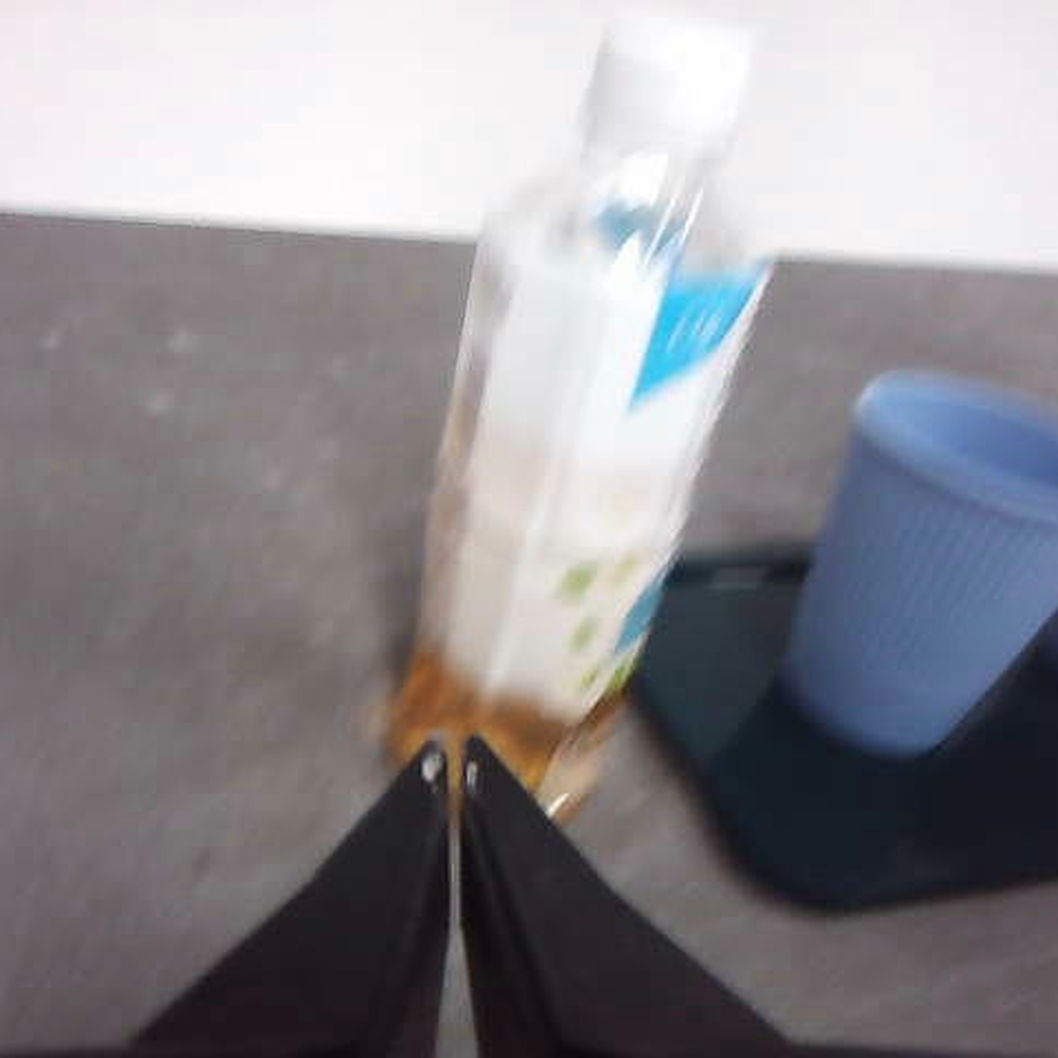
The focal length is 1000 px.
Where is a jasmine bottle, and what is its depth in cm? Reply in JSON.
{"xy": [583, 441], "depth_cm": 21.9}
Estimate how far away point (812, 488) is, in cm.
49.7
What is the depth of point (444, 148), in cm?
72.9
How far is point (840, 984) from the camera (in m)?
0.262
